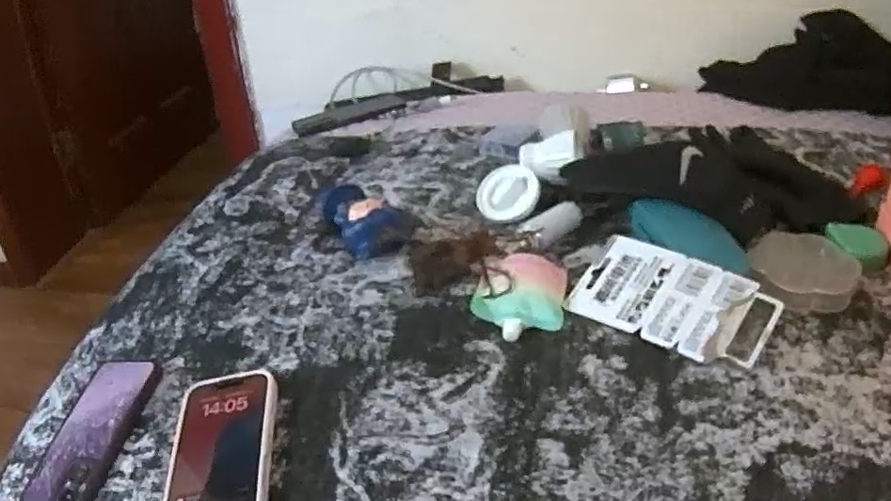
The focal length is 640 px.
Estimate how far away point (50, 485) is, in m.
0.39
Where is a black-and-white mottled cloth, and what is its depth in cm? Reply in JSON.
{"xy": [581, 462], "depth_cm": 40.6}
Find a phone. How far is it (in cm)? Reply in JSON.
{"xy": [221, 454], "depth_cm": 41.5}
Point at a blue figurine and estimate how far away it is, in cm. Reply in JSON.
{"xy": [373, 229], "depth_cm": 60.4}
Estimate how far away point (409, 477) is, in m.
0.41
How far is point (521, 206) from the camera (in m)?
0.63
